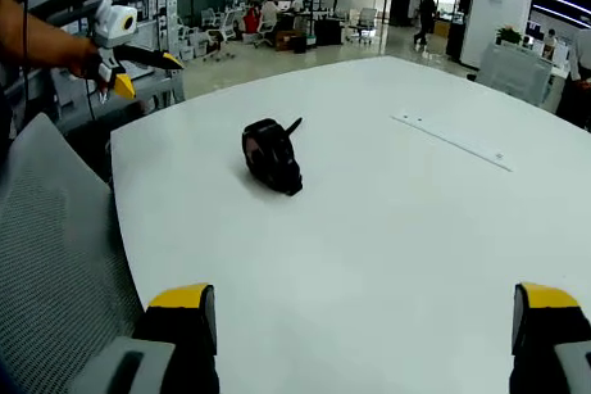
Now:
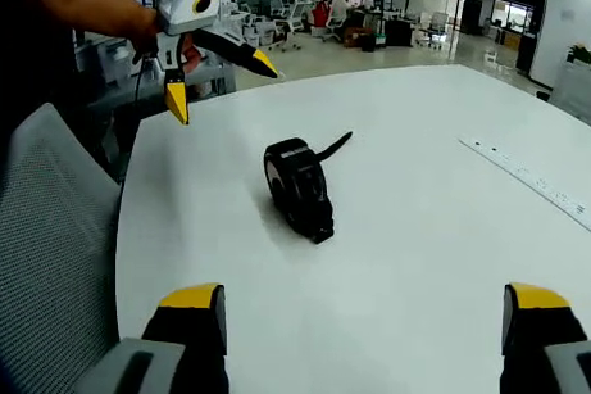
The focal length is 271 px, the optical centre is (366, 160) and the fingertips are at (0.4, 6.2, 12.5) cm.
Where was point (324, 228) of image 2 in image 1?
[295, 183]
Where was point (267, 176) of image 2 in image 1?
[245, 151]
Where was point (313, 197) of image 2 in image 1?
[285, 158]
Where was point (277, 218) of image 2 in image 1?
[256, 183]
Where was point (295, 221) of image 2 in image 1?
[273, 180]
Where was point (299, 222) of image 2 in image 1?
[276, 181]
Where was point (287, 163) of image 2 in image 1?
[264, 136]
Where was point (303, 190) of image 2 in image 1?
[279, 154]
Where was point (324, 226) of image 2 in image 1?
[295, 181]
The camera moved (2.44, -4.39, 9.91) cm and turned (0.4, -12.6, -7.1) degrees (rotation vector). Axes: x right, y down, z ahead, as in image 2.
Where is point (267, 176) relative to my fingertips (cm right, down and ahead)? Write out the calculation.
In image 1: (245, 151)
Lens distortion: too large to triangulate
Depth: about 29.5 cm
Right of the camera: about -11.4 cm
Down from the camera: about 1.8 cm
From the fingertips = (right, down, depth) - fingertips = (-11.4, 1.8, 29.5) - (0.4, 6.2, 12.5) = (-11.8, -4.4, 17.0) cm
Between the fingers? no
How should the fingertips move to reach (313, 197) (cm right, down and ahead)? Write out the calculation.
In image 1: (285, 158)
Lens distortion: small
Corrected for the turn = (285, 158) rotated by (-0.4, 12.6, 7.1) degrees = (347, 154)
Shift in y = 154 - 197 = -43 px
Pixels from centre = 154 - 160 = -6 px
Depth = (focal length * move down - pixels from centre * move ahead) / shift = (271 * (-4.39) - (-6) * 9.91) / (-43) = (-1189.69 - (-59.46)) / (-43) = -1130.23 / (-43) = 26.3 cm
Right of the camera: about -5.3 cm
Down from the camera: about 3.6 cm
From the fingertips = (right, down, depth) - fingertips = (-5.3, 3.6, 26.3) - (0.4, 6.2, 12.5) = (-5.7, -2.6, 13.8) cm
Between the fingers? no
